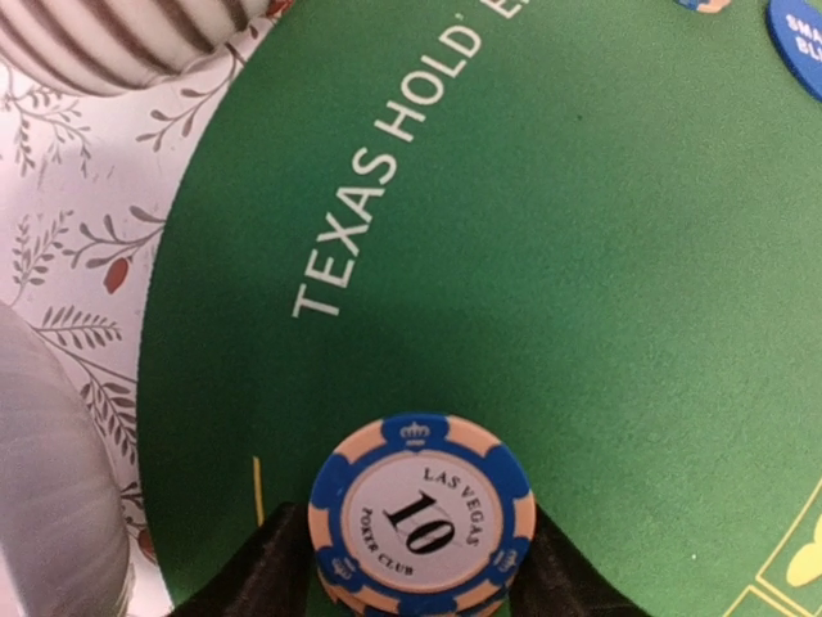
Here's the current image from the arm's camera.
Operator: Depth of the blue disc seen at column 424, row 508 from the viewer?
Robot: 6.8 cm
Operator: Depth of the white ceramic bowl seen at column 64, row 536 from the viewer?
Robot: 5.2 cm
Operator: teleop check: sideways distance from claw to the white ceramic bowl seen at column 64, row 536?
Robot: 5.9 cm left
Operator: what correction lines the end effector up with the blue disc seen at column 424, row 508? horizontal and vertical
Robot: 0.3 cm right and 2.6 cm up
